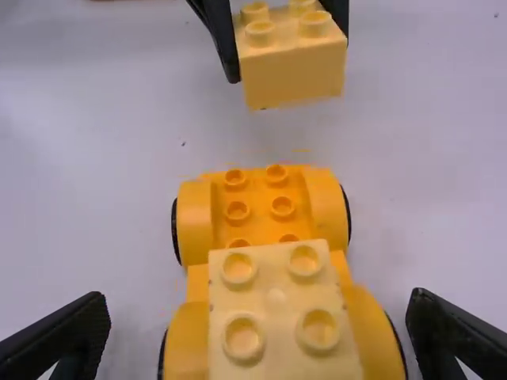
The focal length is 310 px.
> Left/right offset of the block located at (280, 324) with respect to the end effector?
0.2 inches to the right
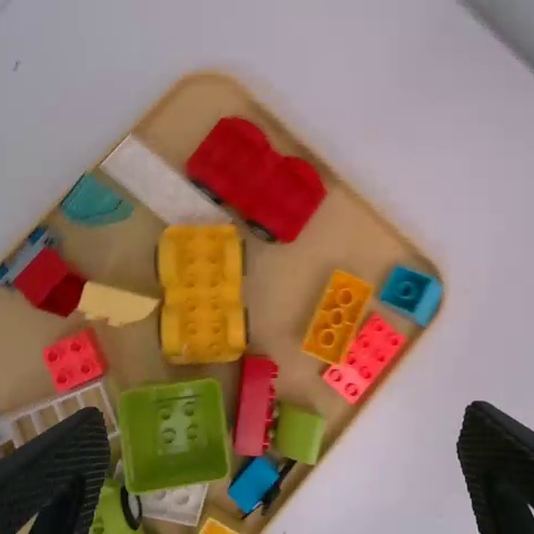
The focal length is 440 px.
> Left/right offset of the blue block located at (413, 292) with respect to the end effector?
3.8 inches to the right
